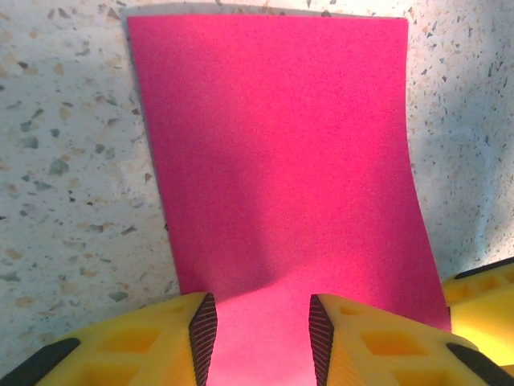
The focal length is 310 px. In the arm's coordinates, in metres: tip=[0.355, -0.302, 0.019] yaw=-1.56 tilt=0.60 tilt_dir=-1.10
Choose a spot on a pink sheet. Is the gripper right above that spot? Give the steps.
Pink sheet: at (275, 112)
Where the gripper would land: (249, 296)
Gap right in the picture ≈ 0.009 m
Gap up in the picture ≈ 0.056 m
Picture right, in the arm's axes = (cos(yaw), sin(yaw)) = (cos(-1.56), sin(-1.56)) = (0.011, -1.000)
Picture up, in the arm's axes = (-sin(yaw), cos(yaw)) = (1.000, 0.011)
Move = gap right × picture right + gap up × picture up = 0.009 × (0.011, -1.000) + 0.056 × (1.000, 0.011) = (0.056, -0.008) m
Goal = tip + move = (0.355, -0.302) + (0.056, -0.008) = (0.411, -0.310) m
Distance to move = √(0.056² + (-0.008)²) = 0.057 m
Lined up (within 0.02 m)? 0.057 ≥ 0.02, so no
